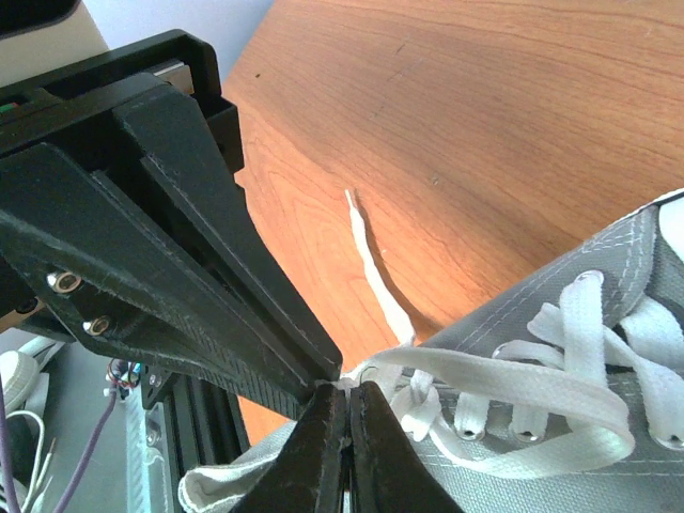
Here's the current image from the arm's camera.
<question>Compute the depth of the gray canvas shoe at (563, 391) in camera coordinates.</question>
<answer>~9.8 centimeters</answer>
